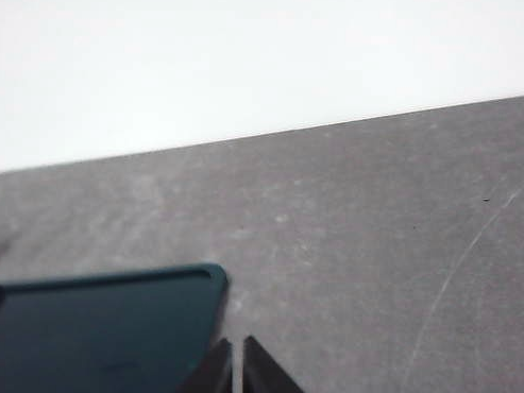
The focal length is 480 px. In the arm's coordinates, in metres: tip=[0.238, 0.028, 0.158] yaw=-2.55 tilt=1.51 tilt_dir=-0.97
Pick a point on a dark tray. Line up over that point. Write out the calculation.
Dark tray: at (57, 347)
Where the gripper would land: below the image
Error right in the image ~ -0.163 m
Error up in the image ~ 0.191 m
Image right, in the arm's axes = (cos(yaw), sin(yaw)) = (cos(-2.55), sin(-2.55)) = (-0.830, -0.558)
Image up, in the arm's axes = (-sin(yaw), cos(yaw)) = (0.558, -0.830)
Move = error right * image right + error up * image up = -0.163 * (-0.830, -0.558) + 0.191 * (0.558, -0.830) = (0.242, -0.068) m
New position = tip + move = (0.238, 0.028) + (0.242, -0.068) = (0.480, -0.040) m
Length of the move = sqrt(0.242**2 + (-0.068)**2) = 0.251 m
Already lined up (within 0.02 m)? 0.251 >= 0.02, so no
